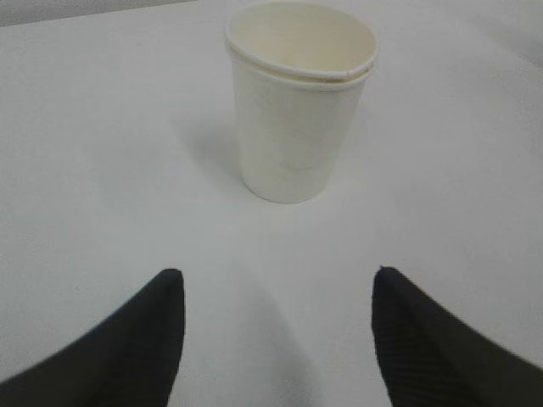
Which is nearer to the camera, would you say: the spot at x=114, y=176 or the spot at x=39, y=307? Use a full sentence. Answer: When the spot at x=114, y=176 and the spot at x=39, y=307 are compared by distance to the camera, the closer is the spot at x=39, y=307.
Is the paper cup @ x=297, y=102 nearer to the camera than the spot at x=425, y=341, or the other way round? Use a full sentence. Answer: The nearer to the camera, of the spot at x=425, y=341 and the paper cup @ x=297, y=102, is the spot at x=425, y=341.
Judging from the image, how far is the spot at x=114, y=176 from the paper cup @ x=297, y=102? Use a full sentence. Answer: The spot at x=114, y=176 and the paper cup @ x=297, y=102 sit about 0.120 metres from each other.
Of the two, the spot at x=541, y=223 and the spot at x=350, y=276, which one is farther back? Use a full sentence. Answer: As for the spot at x=541, y=223 and the spot at x=350, y=276, the farther away is the spot at x=541, y=223.
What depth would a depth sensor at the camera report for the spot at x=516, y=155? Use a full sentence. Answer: The estimated depth of the spot at x=516, y=155 from the camera is 0.276 metres.
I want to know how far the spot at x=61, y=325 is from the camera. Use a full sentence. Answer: By my estimate, the spot at x=61, y=325 is 0.172 metres from the camera.
